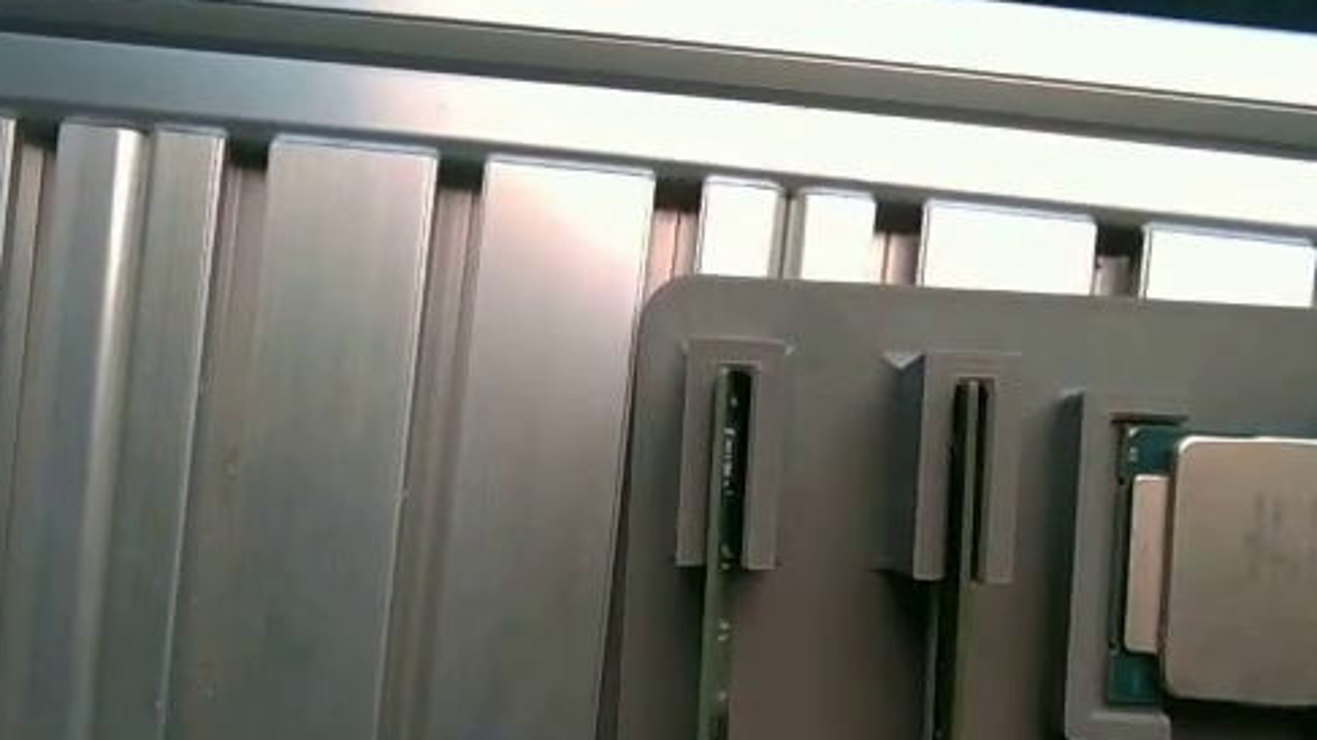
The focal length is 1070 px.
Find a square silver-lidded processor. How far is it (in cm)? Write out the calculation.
Location: (1285, 527)
Edge pixels: (1277, 706), (1293, 441)
Apparent span = √((1293 - 1277)² + (706 - 441)²) = 265 px
Actual span ≈ 4.2 cm
Depth = focal length · actual span / apparent span = 1070 · 4.2 / 265 = 17.0 cm
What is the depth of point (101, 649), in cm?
19.6
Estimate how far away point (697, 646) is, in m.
0.187
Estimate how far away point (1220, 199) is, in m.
0.191
